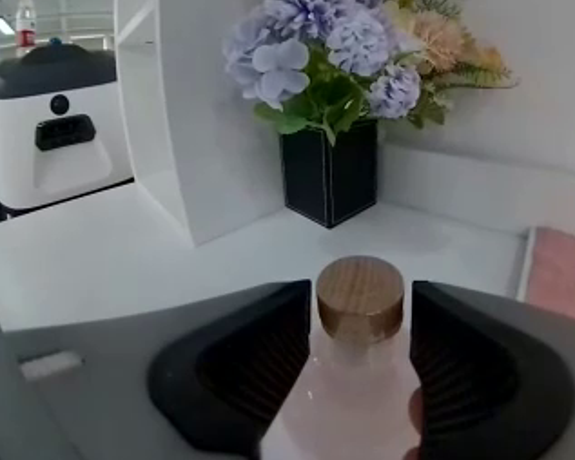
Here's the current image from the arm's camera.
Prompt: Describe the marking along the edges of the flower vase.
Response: Thin, light lines that look like stitching run along its edges.

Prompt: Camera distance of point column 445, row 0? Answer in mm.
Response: 186 millimeters

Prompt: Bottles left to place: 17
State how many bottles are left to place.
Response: 17 bottles

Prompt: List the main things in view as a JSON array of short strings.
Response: ["flowers", "vase", "bottle with a stopper", "gripper jaws", "white appliance", "pink item", "bottle with a red label"]

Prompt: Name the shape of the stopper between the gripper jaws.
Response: a short cylinder

